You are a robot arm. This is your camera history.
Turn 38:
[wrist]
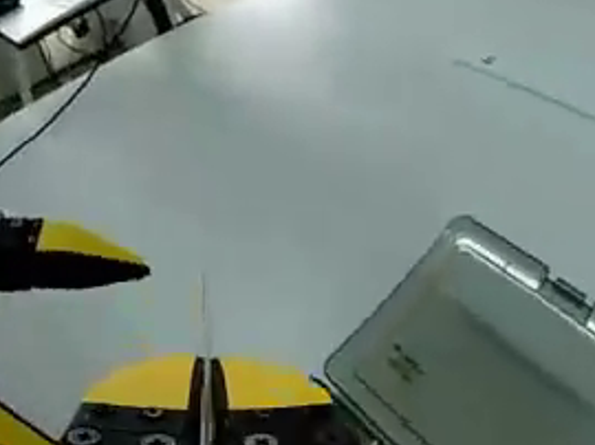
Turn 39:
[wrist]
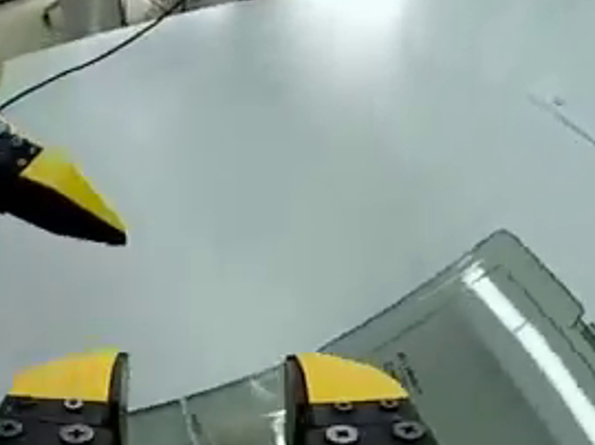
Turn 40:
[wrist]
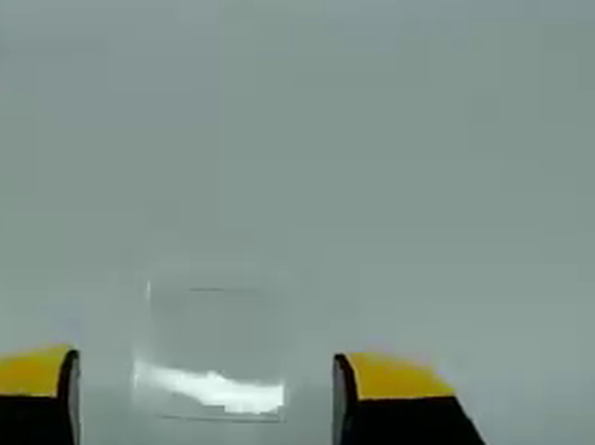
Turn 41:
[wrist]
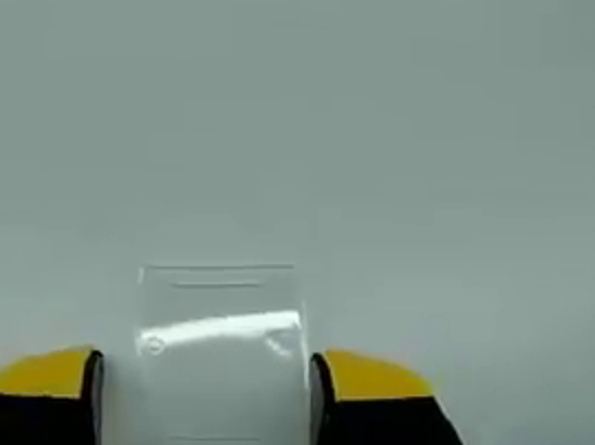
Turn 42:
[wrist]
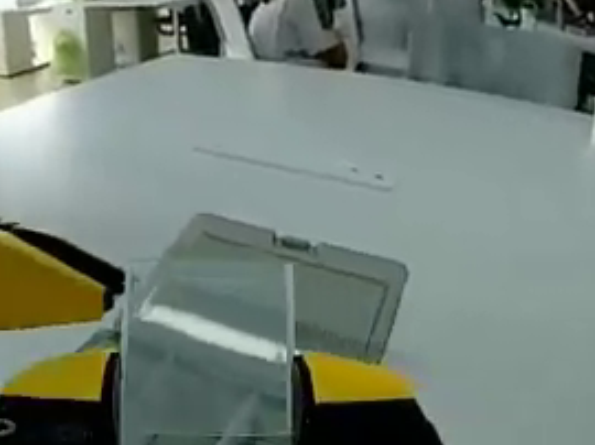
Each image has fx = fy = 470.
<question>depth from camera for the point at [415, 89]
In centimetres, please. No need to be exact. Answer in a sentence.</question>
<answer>The point at [415, 89] sits about 105 cm away.</answer>
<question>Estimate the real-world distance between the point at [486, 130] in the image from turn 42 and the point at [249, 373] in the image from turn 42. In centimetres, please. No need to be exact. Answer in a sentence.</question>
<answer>It's about 80 cm.</answer>
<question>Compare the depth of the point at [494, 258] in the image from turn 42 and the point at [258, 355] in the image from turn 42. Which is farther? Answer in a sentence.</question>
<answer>The point at [494, 258] in the image from turn 42 is farther.</answer>
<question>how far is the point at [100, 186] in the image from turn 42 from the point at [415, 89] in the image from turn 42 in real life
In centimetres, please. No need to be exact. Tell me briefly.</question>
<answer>Straight line: 78 cm.</answer>
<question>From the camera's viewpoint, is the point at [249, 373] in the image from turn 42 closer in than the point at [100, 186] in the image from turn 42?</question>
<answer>Yes.</answer>
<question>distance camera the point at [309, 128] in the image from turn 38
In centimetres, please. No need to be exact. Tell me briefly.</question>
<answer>47 cm.</answer>
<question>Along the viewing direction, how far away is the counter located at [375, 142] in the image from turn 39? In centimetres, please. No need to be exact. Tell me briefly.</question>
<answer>Somewhere near 42 cm.</answer>
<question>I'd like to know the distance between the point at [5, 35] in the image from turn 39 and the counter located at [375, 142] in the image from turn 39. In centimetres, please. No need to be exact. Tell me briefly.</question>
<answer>Around 358 cm, point to point.</answer>
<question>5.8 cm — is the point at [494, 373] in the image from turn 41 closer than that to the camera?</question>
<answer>No.</answer>
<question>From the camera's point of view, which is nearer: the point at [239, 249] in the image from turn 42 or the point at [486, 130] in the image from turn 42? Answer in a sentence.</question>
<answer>The point at [239, 249] in the image from turn 42 is the nearer one.</answer>
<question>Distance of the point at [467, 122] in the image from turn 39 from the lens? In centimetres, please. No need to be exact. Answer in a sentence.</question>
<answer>I'd say 44 cm.</answer>
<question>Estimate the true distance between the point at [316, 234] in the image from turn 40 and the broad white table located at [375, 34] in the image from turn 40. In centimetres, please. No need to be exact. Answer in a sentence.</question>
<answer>That's roughly 14 cm.</answer>
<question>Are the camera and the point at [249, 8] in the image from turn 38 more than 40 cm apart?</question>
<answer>Yes.</answer>
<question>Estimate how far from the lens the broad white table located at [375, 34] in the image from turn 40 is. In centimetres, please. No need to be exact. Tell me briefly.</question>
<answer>26 cm or so.</answer>
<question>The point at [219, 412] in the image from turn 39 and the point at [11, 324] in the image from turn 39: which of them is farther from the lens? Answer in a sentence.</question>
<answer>That would be the point at [11, 324] in the image from turn 39.</answer>
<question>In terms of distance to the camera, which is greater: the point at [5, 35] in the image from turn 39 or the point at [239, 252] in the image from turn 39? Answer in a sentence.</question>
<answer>It's the point at [5, 35] in the image from turn 39.</answer>
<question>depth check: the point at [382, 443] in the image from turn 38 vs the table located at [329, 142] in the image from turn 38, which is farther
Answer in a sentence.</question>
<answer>That would be the table located at [329, 142] in the image from turn 38.</answer>
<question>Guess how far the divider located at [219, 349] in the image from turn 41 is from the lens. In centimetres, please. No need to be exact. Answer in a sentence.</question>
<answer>The divider located at [219, 349] in the image from turn 41 sits about 13 cm away.</answer>
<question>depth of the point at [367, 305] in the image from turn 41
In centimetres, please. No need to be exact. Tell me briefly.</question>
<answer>Roughly 15 cm from the viewpoint.</answer>
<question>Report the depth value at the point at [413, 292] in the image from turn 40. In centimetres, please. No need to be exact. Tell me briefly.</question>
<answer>17 cm or so.</answer>
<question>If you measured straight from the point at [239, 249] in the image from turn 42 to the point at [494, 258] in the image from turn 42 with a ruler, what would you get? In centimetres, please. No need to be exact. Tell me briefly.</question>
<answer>Estimated: 28 cm.</answer>
